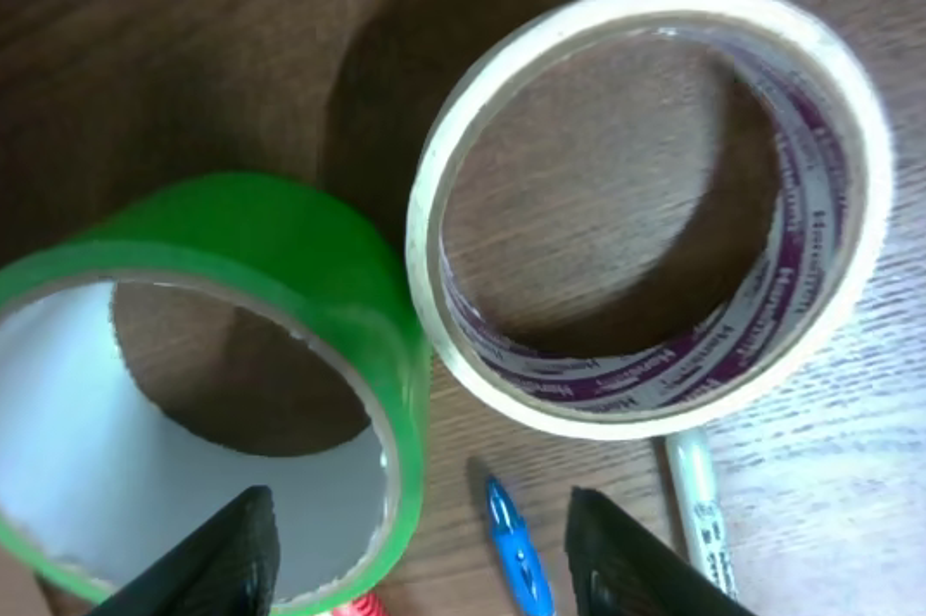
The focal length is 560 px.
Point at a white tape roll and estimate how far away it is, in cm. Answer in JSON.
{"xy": [650, 394], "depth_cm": 13.1}
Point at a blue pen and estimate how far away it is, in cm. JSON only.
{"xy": [524, 572], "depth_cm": 17.1}
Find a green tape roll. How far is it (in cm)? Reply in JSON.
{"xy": [87, 480], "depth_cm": 12.5}
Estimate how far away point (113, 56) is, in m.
0.118
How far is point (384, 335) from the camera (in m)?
0.101
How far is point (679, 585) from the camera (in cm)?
6.2
